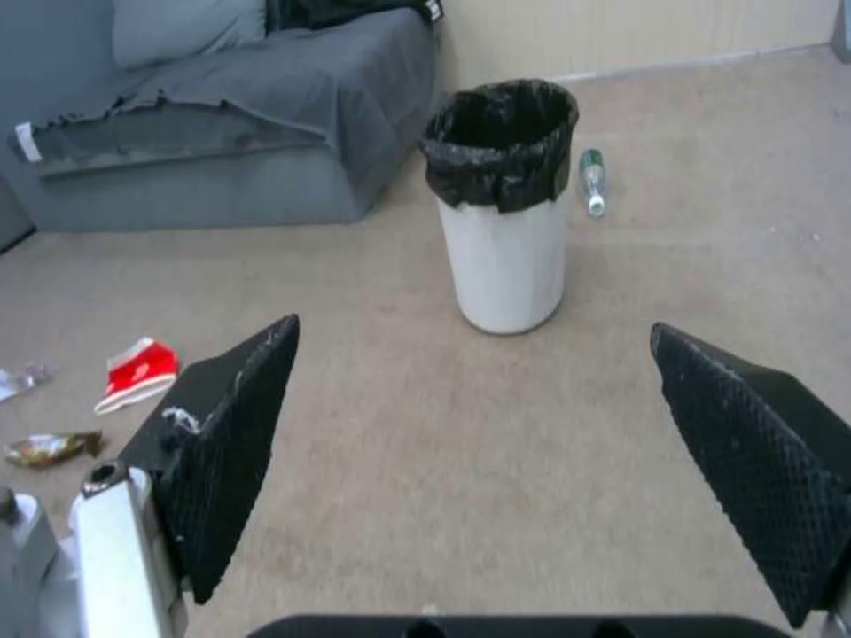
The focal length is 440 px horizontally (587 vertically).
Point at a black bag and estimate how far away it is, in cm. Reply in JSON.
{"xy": [501, 122], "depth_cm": 78.1}
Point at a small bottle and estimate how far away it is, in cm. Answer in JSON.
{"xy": [592, 169], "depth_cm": 95.8}
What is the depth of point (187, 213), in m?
1.334
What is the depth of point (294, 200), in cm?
117.3
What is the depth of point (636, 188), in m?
0.971
